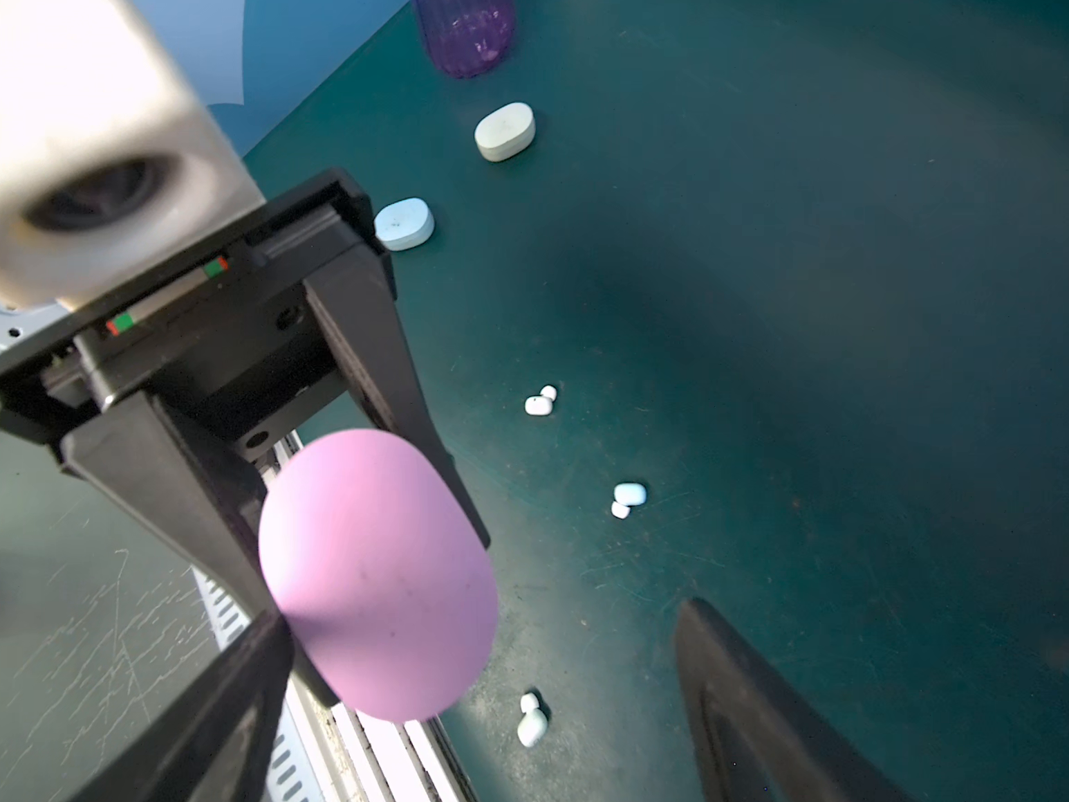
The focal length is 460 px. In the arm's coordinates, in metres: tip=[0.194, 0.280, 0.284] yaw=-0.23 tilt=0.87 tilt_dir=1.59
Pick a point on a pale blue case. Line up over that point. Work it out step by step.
Pale blue case: at (404, 223)
Spot straight below the gripper: (491, 638)
Error right in the image ≈ -0.146 m
Error up in the image ≈ 0.306 m
Image right, in the arm's axes = (cos(yaw), sin(yaw)) = (cos(-0.23), sin(-0.23)) = (0.974, -0.228)
Image up, in the arm's axes = (-sin(yaw), cos(yaw)) = (0.228, 0.974)
Move = error right * image right + error up * image up = -0.146 * (0.974, -0.228) + 0.306 * (0.228, 0.974) = (-0.072, 0.331) m
New position = tip + move = (0.194, 0.280) + (-0.072, 0.331) = (0.122, 0.611) m
Distance to move = sqrt((-0.072)^2 + 0.331^2) = 0.339 m
Lined up to begin with (within 0.02 m)? 0.339 >= 0.02, so no
